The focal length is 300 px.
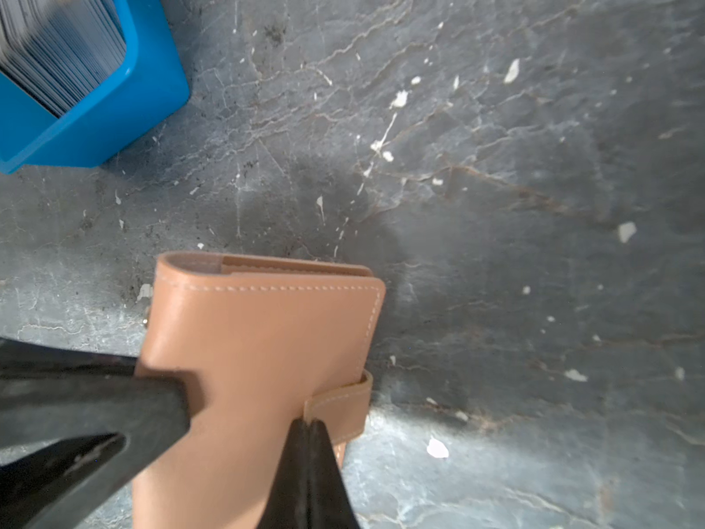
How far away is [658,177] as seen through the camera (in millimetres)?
108

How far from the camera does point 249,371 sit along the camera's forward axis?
0.082m

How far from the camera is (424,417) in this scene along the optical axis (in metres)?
0.126

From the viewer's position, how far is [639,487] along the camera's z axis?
11.5 cm

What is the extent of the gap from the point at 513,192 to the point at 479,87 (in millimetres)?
38

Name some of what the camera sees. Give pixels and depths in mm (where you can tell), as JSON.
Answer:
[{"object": "credit cards", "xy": [50, 50], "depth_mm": 101}, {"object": "stitched strap", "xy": [339, 402]}, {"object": "small blue rectangular plastic tray", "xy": [96, 137], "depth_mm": 122}]

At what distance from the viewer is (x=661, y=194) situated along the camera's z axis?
109 mm

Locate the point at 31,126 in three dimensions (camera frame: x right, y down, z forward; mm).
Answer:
(-156, -63, 122)

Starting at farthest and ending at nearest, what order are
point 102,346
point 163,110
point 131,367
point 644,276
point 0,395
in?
point 102,346 → point 163,110 → point 644,276 → point 131,367 → point 0,395

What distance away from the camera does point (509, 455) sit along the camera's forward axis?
0.400 feet

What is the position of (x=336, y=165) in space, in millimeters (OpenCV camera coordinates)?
(-8, -39, 126)

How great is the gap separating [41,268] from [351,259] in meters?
0.207

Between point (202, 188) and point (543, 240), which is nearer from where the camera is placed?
point (543, 240)

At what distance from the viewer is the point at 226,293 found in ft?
0.234

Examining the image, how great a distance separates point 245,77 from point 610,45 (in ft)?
0.436

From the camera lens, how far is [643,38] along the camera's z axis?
0.350ft

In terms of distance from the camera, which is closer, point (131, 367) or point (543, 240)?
point (131, 367)

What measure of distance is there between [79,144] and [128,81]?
0.051m
